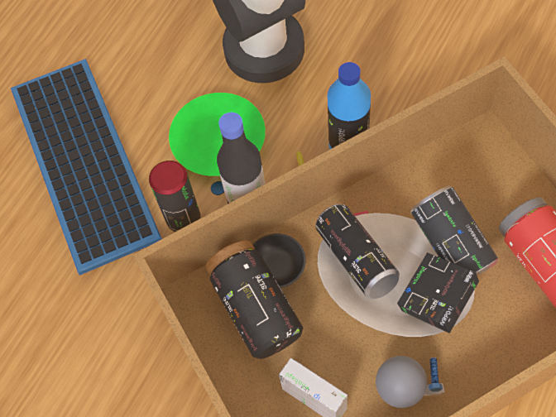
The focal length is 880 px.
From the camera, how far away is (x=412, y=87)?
4.567 ft

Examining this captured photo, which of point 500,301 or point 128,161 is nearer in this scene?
point 500,301

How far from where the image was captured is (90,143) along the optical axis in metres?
1.366

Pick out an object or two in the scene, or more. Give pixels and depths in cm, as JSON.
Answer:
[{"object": "can", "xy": [453, 231], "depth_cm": 114.5}, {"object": "bowl", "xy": [282, 257], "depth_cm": 126.9}, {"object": "bottle", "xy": [347, 105], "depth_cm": 121.3}, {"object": "keyboard", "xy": [84, 167], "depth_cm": 135.1}]

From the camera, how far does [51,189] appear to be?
1337 millimetres

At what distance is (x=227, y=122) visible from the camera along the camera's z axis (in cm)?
111.4

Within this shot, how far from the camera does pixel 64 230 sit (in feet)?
4.281

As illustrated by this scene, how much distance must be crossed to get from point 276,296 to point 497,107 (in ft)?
1.533

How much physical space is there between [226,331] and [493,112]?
1.753 ft

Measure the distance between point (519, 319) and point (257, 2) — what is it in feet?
1.882

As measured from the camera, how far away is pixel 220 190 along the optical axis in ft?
4.365

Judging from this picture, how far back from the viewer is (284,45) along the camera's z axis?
1.400m

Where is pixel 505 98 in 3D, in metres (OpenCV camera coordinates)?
(0.339, -0.163, 1.297)

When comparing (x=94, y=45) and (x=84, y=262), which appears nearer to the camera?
(x=84, y=262)

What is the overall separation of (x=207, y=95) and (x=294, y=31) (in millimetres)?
176

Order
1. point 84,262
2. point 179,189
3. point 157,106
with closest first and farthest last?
point 179,189
point 84,262
point 157,106

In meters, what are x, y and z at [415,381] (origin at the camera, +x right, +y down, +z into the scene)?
(0.175, 0.220, 1.110)

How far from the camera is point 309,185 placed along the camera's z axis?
1244mm
